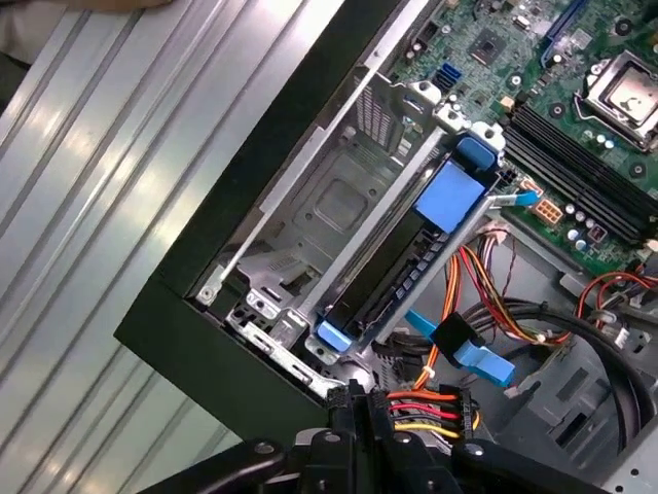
1. Assuming they are the same real size, which would fill less of this camera's frame, the metal drive cage or the disk?
the metal drive cage
2. When rendering a z-buffer whose values increase with distance from the camera, which has the larger value, the disk or the metal drive cage?
the metal drive cage
